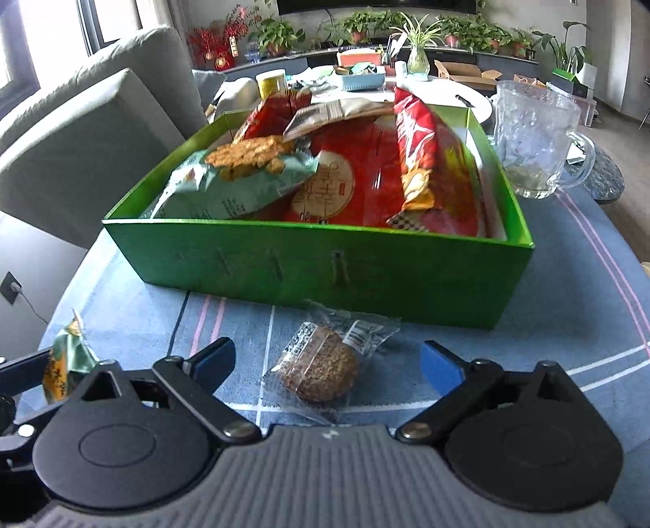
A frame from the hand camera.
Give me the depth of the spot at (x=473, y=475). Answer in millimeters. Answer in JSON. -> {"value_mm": 38}
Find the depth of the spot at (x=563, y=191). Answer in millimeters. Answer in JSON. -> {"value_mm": 245}
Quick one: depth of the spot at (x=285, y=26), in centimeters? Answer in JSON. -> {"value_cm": 161.9}
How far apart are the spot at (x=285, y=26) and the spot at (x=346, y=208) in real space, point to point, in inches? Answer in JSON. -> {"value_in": 88.4}
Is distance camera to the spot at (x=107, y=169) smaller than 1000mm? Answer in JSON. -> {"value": true}
